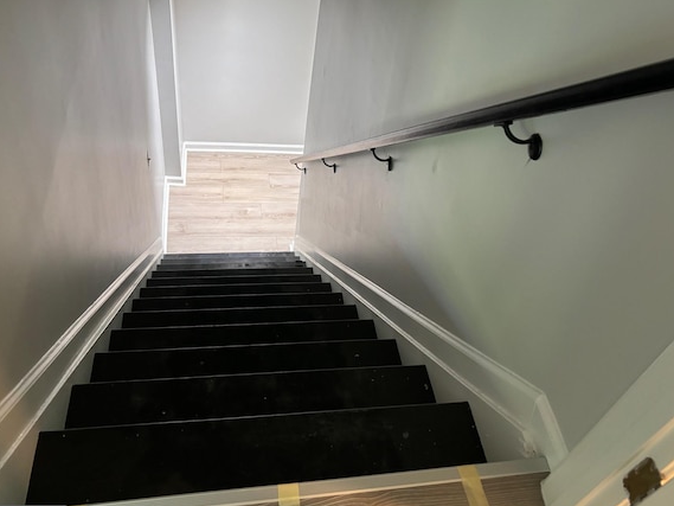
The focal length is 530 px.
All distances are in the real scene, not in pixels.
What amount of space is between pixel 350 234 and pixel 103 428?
1876 mm

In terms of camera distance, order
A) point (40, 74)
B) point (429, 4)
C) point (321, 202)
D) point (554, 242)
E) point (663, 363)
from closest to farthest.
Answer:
point (663, 363) < point (554, 242) < point (40, 74) < point (429, 4) < point (321, 202)

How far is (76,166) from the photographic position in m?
1.88

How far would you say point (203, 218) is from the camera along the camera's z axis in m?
5.83

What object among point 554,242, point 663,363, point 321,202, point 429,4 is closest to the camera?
point 663,363

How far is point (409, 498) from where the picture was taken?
1.08 m

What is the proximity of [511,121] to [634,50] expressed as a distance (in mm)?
307

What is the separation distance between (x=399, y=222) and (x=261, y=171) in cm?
418

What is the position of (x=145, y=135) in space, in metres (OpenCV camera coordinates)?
(-1.39, -0.85, 3.87)

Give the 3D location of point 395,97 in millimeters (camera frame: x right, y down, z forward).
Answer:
(249, -664, 2251)

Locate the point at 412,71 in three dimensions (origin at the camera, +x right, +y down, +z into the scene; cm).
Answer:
(29, -70, 202)

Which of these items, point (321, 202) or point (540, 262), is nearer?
point (540, 262)

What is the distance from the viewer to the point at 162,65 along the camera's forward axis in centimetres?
472

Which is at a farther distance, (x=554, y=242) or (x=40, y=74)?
(x=40, y=74)

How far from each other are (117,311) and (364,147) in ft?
4.33

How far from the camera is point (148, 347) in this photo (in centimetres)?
211

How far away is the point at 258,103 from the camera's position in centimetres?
558

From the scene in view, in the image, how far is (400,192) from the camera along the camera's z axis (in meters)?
2.14

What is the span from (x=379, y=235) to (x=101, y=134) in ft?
4.29

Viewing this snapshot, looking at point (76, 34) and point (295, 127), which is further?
point (295, 127)

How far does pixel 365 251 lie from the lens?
2.64 meters

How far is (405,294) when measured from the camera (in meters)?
2.05

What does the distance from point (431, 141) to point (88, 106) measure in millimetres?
1359
